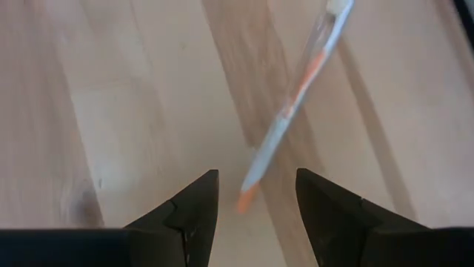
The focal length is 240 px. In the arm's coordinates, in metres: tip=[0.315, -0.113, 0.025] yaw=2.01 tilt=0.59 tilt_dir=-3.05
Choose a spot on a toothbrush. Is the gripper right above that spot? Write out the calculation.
Toothbrush: at (262, 164)
Going straight down, the gripper lands at: (242, 179)
Error right in the picture ≈ 0.012 m
Error up in the picture ≈ 0.009 m
Picture right, in the arm's axes = (cos(yaw), sin(yaw)) = (cos(2.01), sin(2.01)) = (-0.425, 0.905)
Picture up, in the arm's axes = (-sin(yaw), cos(yaw)) = (-0.905, -0.425)
Move = error right × picture right + error up × picture up = 0.012 × (-0.425, 0.905) + 0.009 × (-0.905, -0.425) = (-0.013, 0.007) m
Goal = tip + move = (0.315, -0.113) + (-0.013, 0.007) = (0.302, -0.106) m
Length of the move = √((-0.013)² + 0.007²) = 0.015 m
Lined up (within 0.02 m)? 0.015 < 0.02, so yes
